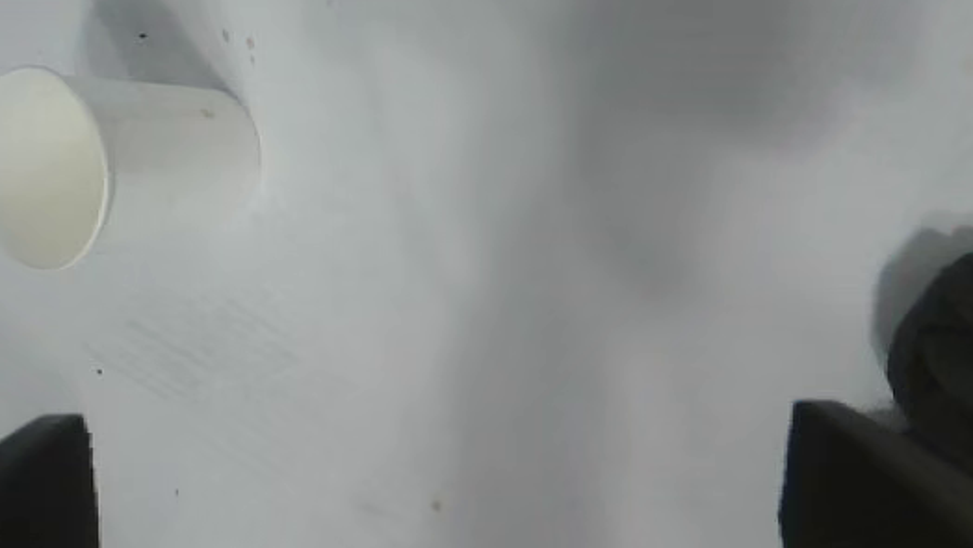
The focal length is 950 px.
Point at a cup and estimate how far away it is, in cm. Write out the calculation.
Pixel: (84, 162)
Endpoints: (116, 80), (116, 240)
Span in the image = 240 - 80 = 160 px
True span ≈ 5.3 cm
Depth = focal length · true span / span in the image = 950 · 5.3 / 160 = 31.5 cm
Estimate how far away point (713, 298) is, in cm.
27.1
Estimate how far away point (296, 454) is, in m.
0.373
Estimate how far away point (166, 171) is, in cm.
31.3
